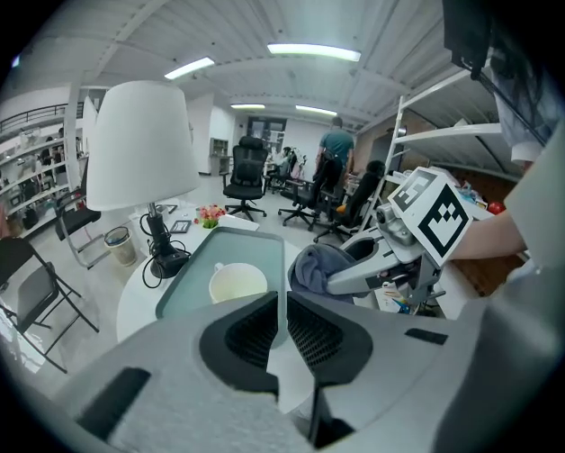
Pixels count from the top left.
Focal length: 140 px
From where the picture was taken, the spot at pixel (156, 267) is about 9.5 inches away.
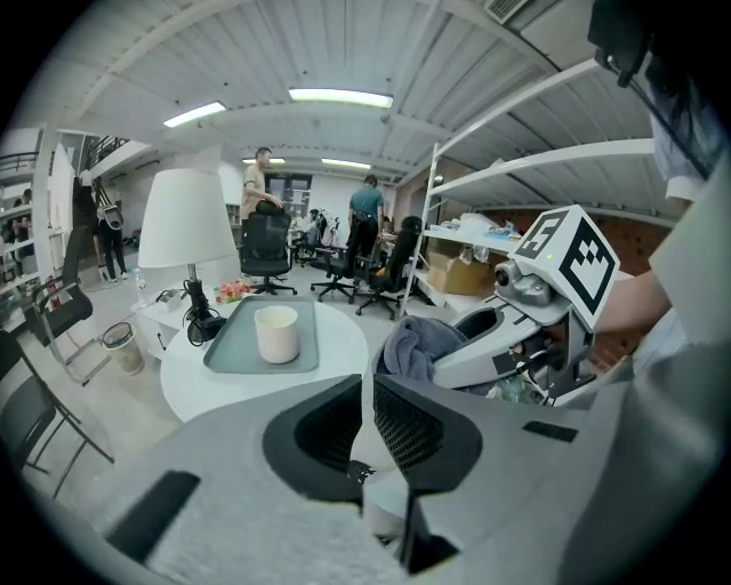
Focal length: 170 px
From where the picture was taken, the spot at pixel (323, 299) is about 81.4 inches away.
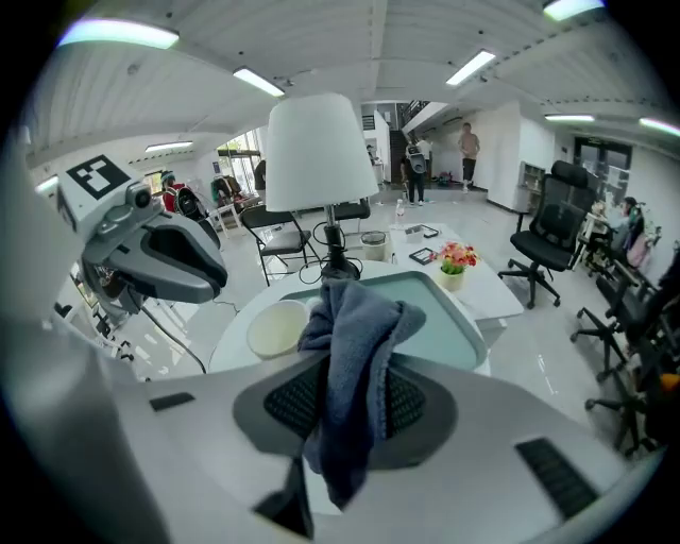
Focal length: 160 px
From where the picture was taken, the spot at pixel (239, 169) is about 158.9 inches away.
